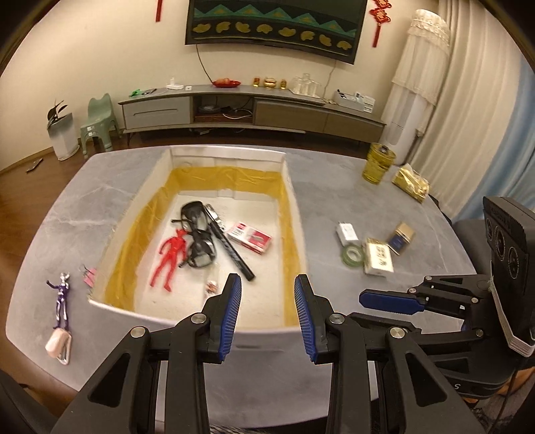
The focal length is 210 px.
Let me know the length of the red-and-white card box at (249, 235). 7.7 centimeters.
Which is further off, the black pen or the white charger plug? The white charger plug.
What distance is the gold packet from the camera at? 56.3 centimeters.
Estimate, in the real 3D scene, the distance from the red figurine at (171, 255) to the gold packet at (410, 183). 72.0 centimeters.
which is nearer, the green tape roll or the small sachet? The small sachet.
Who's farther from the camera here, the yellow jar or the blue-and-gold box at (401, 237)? The yellow jar.
